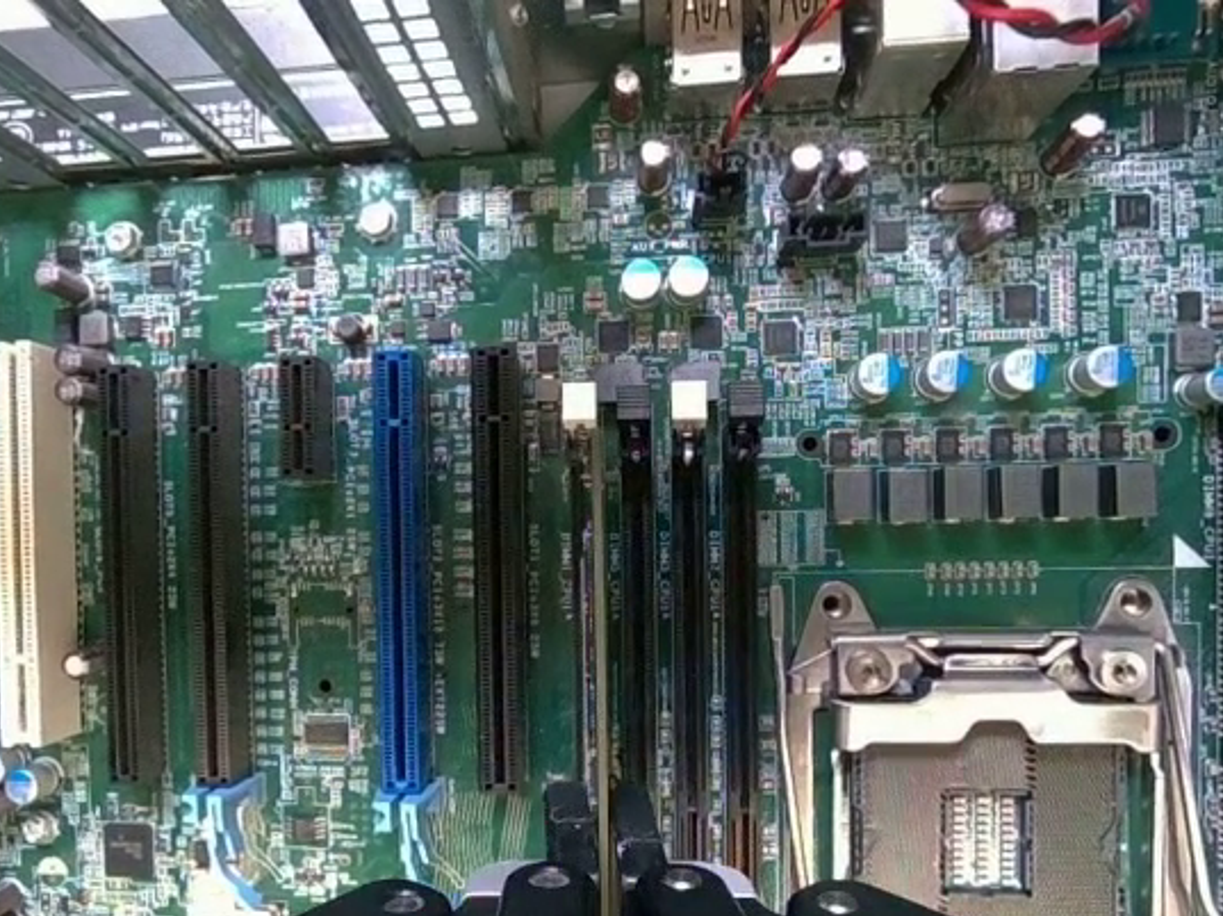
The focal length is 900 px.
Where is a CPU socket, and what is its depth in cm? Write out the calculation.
Pixel: (982, 800)
Edges: (785, 796), (1195, 790)
Apparent size = √((1195 - 785)² + (796 - 790)²) = 410 px
Real size ≈ 7.6 cm
Distance = focal length · real size / apparent size = 900 · 7.6 / 410 = 16.7 cm
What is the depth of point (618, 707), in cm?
18.3
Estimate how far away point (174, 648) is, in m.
0.197
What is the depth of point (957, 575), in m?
0.176
